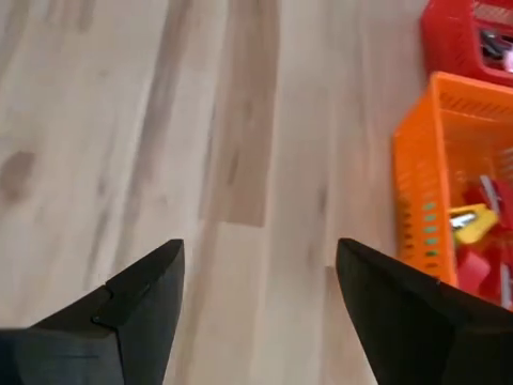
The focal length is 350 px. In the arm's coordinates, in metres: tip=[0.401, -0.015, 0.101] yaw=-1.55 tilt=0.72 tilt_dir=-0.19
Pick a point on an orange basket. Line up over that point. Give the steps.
Orange basket: pixel (481, 128)
Going straight down, the gripper lands at: (219, 281)
Error right in the image ≈ 0.194 m
Error up in the image ≈ 0.114 m
Image right, in the arm's axes = (cos(yaw), sin(yaw)) = (cos(-1.55), sin(-1.55)) = (0.021, -1.000)
Image up, in the arm's axes = (-sin(yaw), cos(yaw)) = (1.000, 0.021)
Move = error right × image right + error up × image up = 0.194 × (0.021, -1.000) + 0.114 × (1.000, 0.021) = (0.118, -0.192) m
Goal = tip + move = (0.401, -0.015) + (0.118, -0.192) = (0.519, -0.207) m
Length of the move = √(0.118² + (-0.192)²) = 0.225 m
Lined up before the move (within 0.02 m)? 0.225 ≥ 0.02, so no
